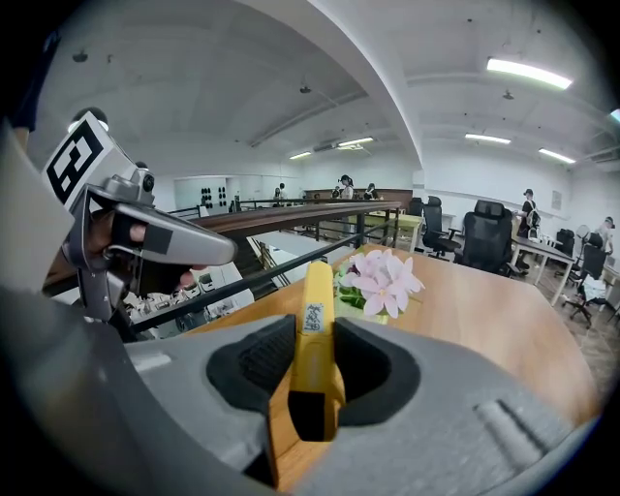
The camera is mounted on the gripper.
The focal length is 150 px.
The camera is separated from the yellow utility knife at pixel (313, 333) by 10.4 cm.
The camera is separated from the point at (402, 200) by 451.8 cm.
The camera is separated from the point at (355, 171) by 528.7 cm.
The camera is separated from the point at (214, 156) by 434.0 cm.
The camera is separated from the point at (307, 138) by 474.0 cm.
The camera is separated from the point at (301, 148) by 554.7 cm.
